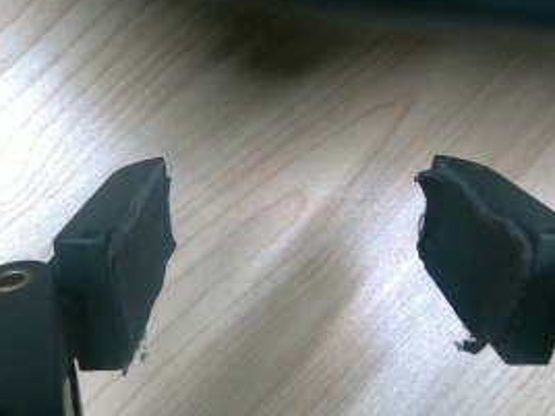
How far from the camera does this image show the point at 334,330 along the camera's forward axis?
0.410ft

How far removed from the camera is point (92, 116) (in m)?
0.130

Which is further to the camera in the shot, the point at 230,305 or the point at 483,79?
the point at 483,79

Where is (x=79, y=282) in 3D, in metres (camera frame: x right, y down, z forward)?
(-0.032, 0.012, 0.071)

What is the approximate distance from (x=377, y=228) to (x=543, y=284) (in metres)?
0.063

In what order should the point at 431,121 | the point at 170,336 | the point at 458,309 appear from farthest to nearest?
1. the point at 431,121
2. the point at 170,336
3. the point at 458,309

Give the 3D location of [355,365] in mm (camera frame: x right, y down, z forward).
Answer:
(21, 43, 124)

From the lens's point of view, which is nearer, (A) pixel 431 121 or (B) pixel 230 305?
(B) pixel 230 305

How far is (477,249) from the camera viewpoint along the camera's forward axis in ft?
0.273

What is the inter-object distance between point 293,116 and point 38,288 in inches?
3.57

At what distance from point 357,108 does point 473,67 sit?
0.145 ft

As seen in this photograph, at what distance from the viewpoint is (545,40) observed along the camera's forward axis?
156mm

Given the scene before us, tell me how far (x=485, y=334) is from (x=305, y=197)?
6.4 centimetres

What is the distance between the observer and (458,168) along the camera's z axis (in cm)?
9.4

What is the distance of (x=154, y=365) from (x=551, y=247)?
0.312 feet

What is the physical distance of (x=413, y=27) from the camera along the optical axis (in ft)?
0.494

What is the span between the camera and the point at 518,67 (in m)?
0.152

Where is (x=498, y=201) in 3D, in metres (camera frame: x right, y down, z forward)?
(0.039, -0.001, 0.080)

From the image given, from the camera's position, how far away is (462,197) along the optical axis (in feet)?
0.285

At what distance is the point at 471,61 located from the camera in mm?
150

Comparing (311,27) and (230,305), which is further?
(311,27)

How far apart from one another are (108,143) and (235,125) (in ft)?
0.122

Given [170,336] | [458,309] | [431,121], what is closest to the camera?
[458,309]
